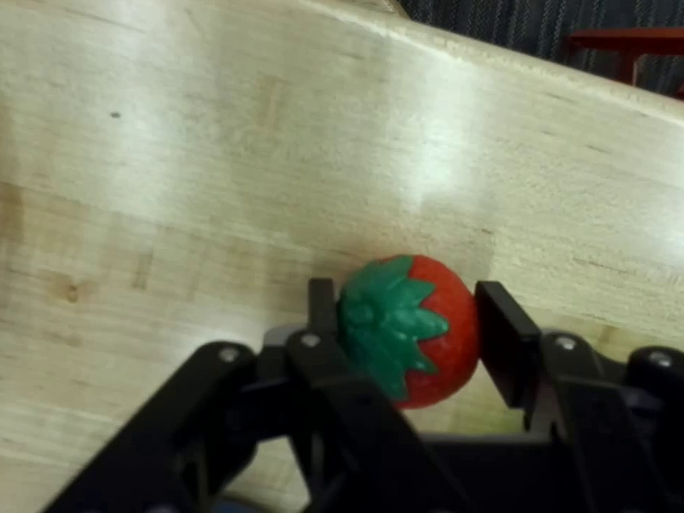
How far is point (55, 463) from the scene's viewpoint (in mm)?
189

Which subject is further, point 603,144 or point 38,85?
point 603,144

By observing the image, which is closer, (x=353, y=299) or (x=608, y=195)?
(x=353, y=299)

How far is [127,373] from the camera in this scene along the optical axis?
7.09 inches

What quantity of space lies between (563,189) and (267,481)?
149 mm

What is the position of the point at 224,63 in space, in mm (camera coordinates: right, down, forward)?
(-35, -57, 153)

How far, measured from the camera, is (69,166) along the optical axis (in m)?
0.157

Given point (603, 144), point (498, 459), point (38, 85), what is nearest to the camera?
point (498, 459)

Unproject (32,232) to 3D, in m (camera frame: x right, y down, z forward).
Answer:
(-0.099, -0.008, 0.162)

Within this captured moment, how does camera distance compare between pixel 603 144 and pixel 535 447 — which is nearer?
pixel 535 447

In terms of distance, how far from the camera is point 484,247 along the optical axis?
0.581 ft

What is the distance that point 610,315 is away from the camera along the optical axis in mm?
189

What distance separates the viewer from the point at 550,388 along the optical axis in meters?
0.106

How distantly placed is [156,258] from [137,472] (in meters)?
0.098

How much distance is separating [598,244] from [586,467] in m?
0.118

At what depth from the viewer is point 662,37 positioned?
0.834 meters

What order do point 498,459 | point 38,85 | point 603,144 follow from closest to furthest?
point 498,459 → point 38,85 → point 603,144

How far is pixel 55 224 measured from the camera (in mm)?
162

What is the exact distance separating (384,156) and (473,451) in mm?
98

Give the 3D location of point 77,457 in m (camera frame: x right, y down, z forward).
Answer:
(-0.098, 0.075, 0.189)

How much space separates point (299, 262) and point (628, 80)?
100.9cm

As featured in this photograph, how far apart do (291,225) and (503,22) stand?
1.043 metres

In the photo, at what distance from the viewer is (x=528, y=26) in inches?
41.56
